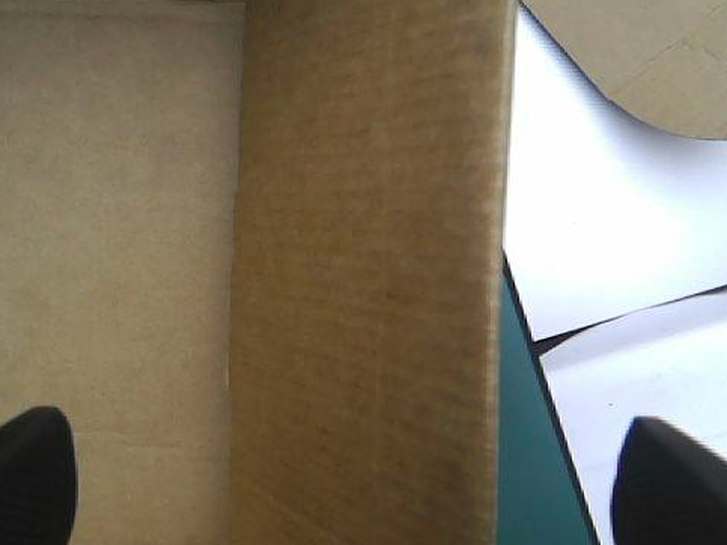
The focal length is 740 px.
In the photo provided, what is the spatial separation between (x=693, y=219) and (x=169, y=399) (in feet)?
0.705

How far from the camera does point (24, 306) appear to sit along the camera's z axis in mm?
252

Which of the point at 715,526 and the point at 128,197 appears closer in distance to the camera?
the point at 715,526

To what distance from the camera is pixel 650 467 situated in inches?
4.37

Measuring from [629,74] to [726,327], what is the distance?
108 millimetres

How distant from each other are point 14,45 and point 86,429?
0.134 meters

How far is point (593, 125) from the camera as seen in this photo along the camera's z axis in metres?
0.306

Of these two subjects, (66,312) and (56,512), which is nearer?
(56,512)

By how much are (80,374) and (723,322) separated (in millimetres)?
245

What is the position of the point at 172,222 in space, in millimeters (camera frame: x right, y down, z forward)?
(-65, -17, 252)

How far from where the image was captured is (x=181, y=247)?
25.2cm

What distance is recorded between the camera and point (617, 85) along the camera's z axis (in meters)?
0.305

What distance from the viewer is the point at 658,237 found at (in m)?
0.305

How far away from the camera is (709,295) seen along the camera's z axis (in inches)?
11.98

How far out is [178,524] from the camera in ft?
0.813

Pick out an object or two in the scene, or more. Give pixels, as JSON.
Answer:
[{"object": "box", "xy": [371, 289]}]

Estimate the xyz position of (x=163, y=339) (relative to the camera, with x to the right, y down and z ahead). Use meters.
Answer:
(-0.068, 0.023, 0.251)

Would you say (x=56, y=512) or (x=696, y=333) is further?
(x=696, y=333)
